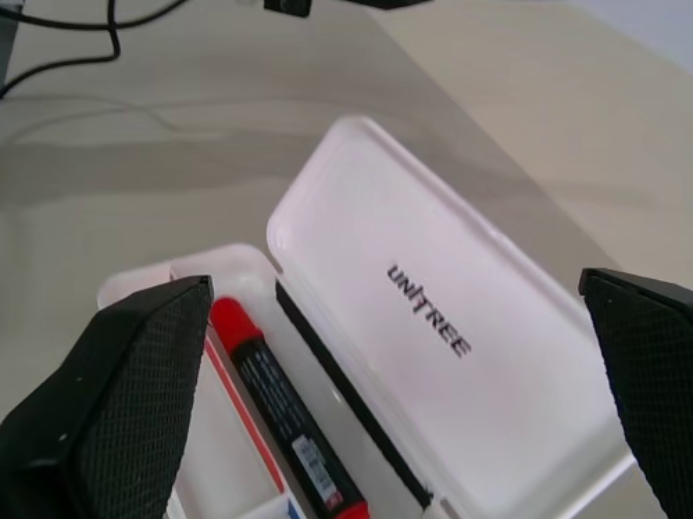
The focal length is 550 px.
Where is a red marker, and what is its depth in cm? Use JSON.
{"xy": [332, 494], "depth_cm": 21.0}
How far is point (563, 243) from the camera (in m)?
0.383
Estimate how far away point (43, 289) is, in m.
0.284
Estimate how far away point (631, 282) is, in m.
0.090
